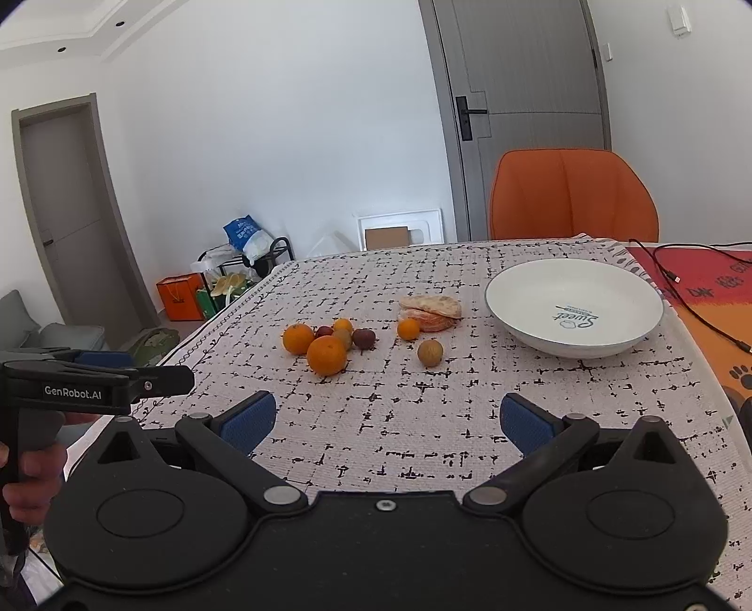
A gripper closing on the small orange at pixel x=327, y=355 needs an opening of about 41 mm.
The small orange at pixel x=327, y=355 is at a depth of 349 mm.
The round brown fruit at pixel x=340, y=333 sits 389 mm from the camera.
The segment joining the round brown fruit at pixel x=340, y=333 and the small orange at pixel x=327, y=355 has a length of 45 mm.
